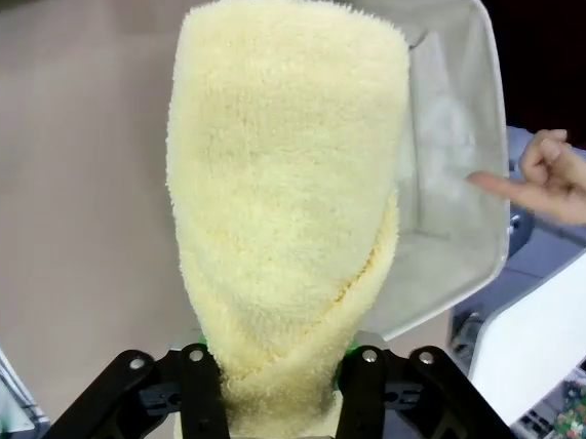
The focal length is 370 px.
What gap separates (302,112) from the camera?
0.275ft

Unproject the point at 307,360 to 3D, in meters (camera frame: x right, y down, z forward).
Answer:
(0.004, 0.039, 0.099)

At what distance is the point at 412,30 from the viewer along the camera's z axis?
1.147 feet

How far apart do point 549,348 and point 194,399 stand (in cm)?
103.5

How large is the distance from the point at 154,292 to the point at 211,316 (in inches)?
11.12

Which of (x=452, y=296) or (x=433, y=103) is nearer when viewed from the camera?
(x=452, y=296)

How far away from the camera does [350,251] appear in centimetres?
9.8

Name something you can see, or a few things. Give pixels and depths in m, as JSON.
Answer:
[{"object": "yellow towel", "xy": [285, 201], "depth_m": 0.090}]

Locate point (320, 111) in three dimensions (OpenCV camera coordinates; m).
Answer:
(0.007, -0.025, 0.084)

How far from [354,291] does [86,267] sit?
308 millimetres

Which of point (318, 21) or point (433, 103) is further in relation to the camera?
point (433, 103)

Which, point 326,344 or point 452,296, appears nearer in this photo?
point 326,344

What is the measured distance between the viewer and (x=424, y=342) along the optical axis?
529 millimetres

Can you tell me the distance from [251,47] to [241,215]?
0.041 metres

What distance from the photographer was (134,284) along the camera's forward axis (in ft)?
1.125

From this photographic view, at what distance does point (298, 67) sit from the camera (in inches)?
3.15

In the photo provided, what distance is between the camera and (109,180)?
0.307m

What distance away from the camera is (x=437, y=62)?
358 millimetres
